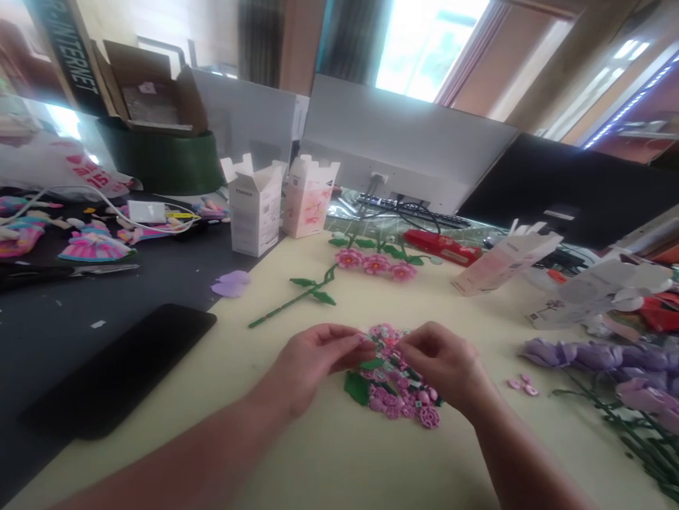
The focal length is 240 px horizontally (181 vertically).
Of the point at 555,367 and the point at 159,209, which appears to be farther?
the point at 159,209

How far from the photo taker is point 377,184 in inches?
28.78

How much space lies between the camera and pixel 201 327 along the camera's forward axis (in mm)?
334

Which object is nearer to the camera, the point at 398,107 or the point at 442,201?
the point at 398,107

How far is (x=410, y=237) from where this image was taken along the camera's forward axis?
0.671 m

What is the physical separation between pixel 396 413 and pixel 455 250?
493 mm

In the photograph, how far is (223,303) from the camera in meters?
0.379

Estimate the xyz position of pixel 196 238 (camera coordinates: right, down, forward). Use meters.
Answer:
(-0.300, -0.045, 0.528)

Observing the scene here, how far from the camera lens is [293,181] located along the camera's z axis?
491 mm

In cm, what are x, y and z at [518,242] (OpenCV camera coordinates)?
(32.1, -3.0, 41.6)

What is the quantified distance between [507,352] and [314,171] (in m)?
0.562

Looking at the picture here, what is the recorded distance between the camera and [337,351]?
25.9cm

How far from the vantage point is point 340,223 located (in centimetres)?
70.2

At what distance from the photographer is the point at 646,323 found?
0.470m

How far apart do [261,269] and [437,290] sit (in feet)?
1.222

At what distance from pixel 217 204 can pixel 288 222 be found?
17.4 centimetres

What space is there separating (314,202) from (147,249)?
336 millimetres

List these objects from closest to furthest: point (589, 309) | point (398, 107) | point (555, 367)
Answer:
1. point (555, 367)
2. point (589, 309)
3. point (398, 107)

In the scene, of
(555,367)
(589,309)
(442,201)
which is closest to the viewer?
(555,367)

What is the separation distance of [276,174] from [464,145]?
1.769ft

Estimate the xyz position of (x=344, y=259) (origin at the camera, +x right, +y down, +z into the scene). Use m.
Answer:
(0.011, 0.012, 0.497)

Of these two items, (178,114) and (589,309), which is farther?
(178,114)

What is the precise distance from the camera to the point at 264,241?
47.9 centimetres
